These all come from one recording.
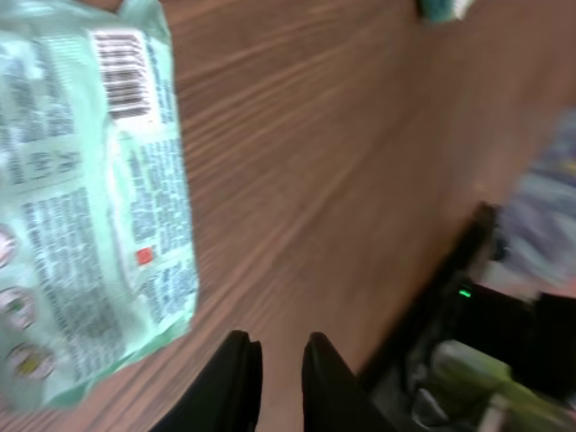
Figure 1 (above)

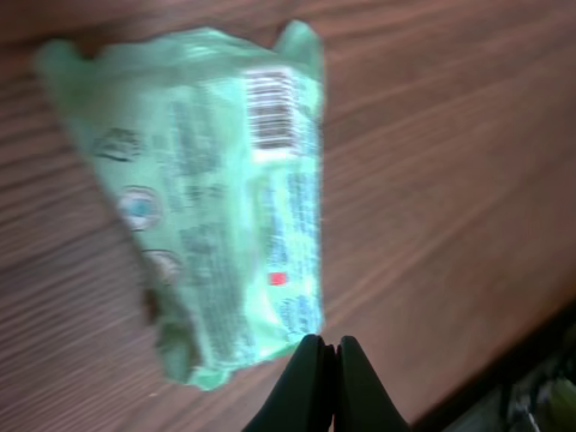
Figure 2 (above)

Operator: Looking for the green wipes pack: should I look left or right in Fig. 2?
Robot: left
